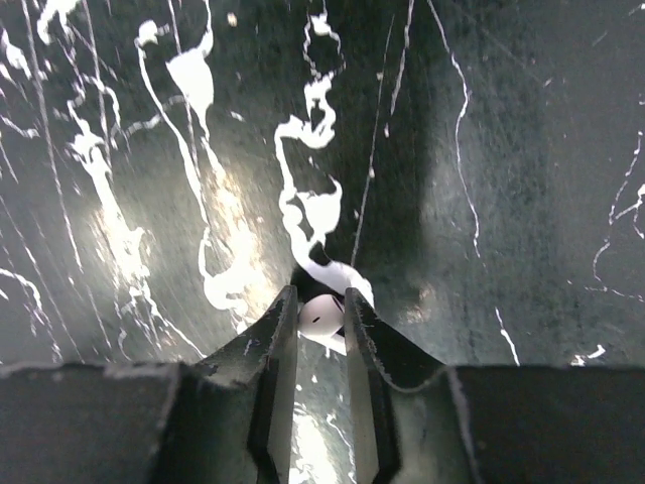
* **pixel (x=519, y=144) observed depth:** 5.1 in
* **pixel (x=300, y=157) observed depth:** 5.4 in
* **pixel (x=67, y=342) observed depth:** 6.7 in
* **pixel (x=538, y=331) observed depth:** 5.9 in
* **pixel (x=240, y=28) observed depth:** 4.9 in
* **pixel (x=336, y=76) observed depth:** 5.0 in
